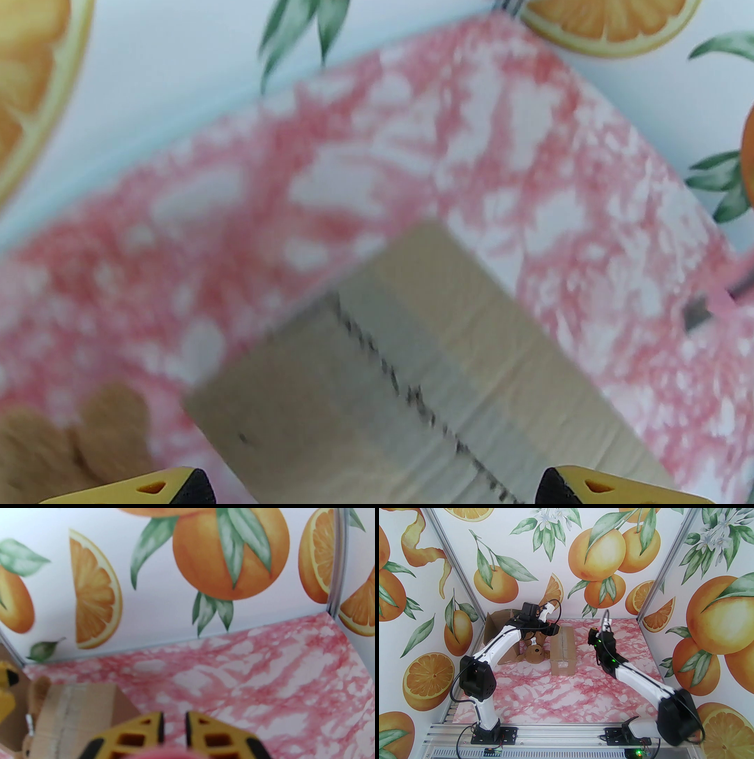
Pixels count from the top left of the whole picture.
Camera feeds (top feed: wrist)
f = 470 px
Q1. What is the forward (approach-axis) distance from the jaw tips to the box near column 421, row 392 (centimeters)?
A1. Approximately 6.5 cm

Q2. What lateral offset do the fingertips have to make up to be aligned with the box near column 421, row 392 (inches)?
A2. 1.0 in to the right

